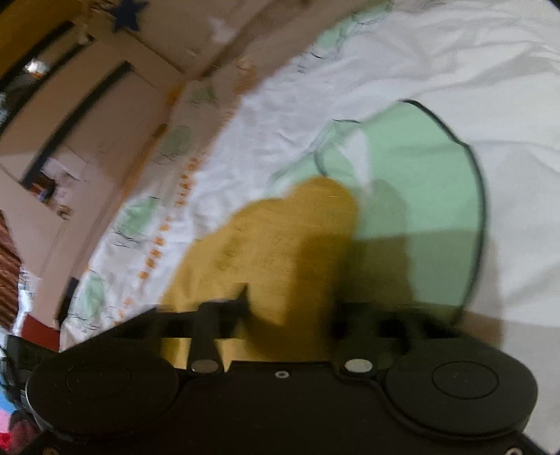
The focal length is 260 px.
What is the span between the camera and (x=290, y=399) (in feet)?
0.155

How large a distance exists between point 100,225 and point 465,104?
981 mm

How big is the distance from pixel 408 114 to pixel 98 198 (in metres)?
0.961

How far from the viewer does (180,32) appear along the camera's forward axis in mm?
780

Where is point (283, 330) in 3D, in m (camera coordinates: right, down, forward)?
(0.000, 0.045, 0.110)

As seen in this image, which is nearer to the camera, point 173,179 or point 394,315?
point 394,315

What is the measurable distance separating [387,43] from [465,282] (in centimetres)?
27.0

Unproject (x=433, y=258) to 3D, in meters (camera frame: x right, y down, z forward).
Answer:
(0.063, 0.012, 0.096)

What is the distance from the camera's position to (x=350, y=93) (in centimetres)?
22.7

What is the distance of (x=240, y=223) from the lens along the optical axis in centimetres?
18.2

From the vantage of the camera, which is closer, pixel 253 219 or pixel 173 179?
pixel 253 219

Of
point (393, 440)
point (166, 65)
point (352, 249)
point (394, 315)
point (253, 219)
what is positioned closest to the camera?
point (393, 440)

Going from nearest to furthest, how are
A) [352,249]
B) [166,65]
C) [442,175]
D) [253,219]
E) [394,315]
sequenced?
[394,315] < [442,175] < [352,249] < [253,219] < [166,65]

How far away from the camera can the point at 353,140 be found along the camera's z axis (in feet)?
0.497

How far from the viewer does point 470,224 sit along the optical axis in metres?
0.087

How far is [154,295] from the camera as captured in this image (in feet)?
1.060

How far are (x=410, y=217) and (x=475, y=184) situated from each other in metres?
0.036

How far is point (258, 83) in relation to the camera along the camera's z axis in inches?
23.89

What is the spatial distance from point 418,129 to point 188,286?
193mm

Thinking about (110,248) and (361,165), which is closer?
(361,165)

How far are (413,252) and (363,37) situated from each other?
329 mm

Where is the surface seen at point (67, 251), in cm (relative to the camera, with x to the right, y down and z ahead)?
(-72.9, 7.6, 65.9)

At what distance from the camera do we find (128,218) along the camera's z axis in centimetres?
59.2
